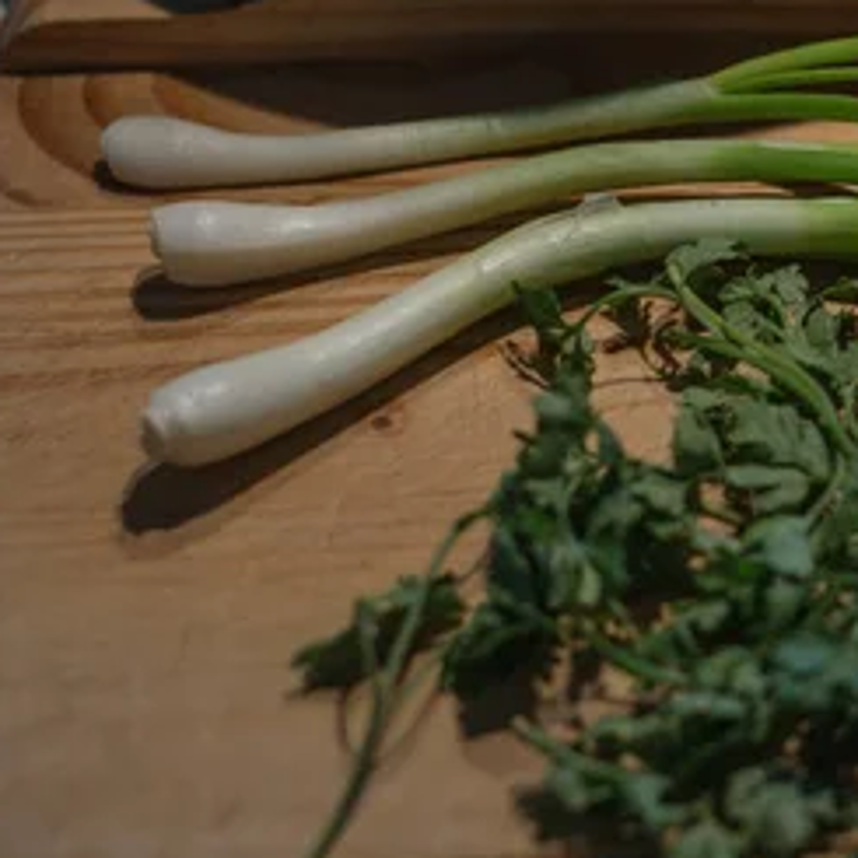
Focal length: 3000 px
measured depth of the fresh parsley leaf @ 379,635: 68.1 cm.
